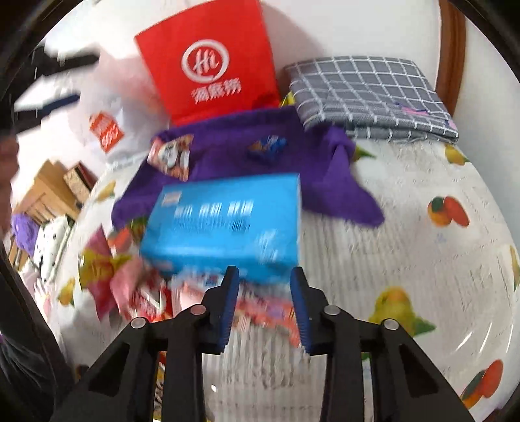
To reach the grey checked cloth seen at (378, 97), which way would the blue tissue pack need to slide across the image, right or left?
right
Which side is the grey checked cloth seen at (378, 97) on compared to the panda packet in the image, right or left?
right
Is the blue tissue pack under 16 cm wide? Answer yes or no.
Yes.
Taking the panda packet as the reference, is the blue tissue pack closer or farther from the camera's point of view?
closer
